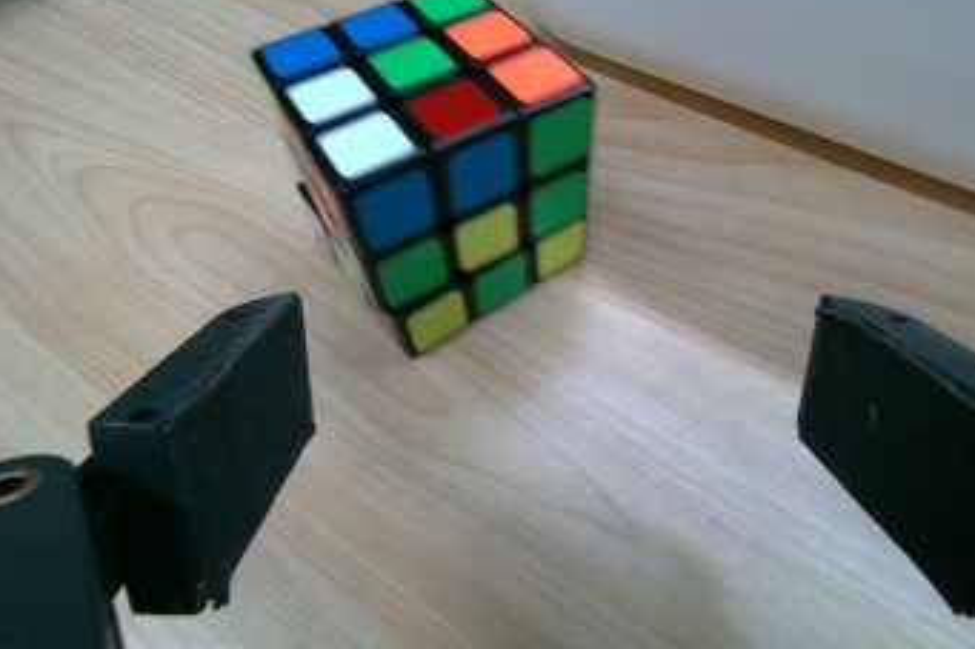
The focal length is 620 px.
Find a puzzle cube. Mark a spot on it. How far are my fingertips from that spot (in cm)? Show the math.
Where the fingertips would meet: at (553, 341), depth ≈ 11.2 cm
Puzzle cube: at (436, 164), depth ≈ 11.6 cm
Forward = object depth - fingertip depth = 11.6 - 11.2 = 0.4 cm
Right of the fingertips ≈ -2.2 cm
Down from the fingertips ≈ -3.3 cm
Straight-line distance = √(forward² + right² + down²) = √(0.4² + (-2.2)² + (-3.3)²) = 4.0 cm
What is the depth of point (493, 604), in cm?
12.0
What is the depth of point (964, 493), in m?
0.066
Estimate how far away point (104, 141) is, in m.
0.212
